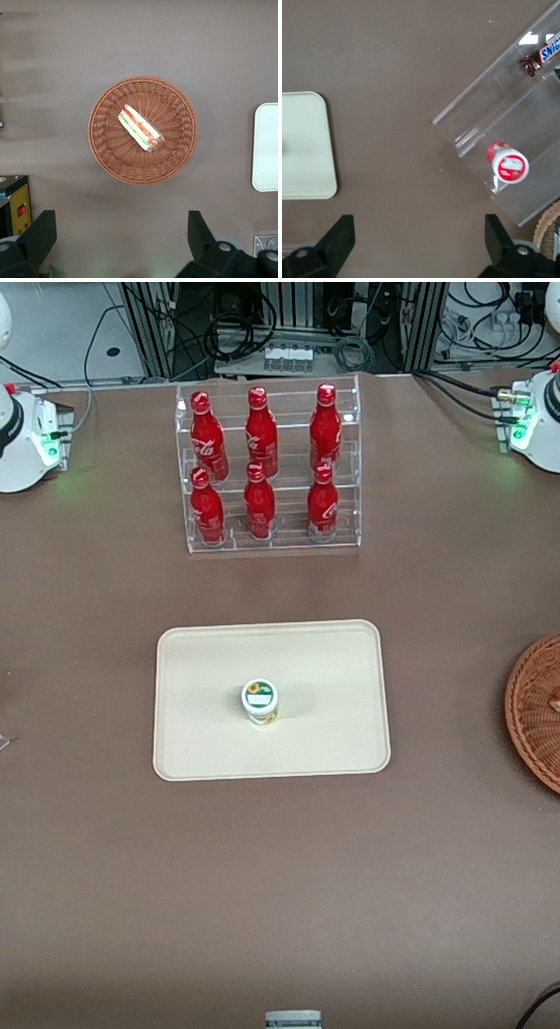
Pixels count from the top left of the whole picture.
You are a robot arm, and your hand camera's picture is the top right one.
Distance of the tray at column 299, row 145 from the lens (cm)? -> Roughly 56.4 cm.
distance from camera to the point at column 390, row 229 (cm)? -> I'd estimate 58.6 cm.
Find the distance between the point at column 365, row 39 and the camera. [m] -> It's 0.497 m away.
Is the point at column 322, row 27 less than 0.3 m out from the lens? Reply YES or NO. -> NO
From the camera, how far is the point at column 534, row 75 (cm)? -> The camera is 45.3 cm from the point at column 534, row 75.
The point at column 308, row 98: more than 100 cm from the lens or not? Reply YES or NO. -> NO
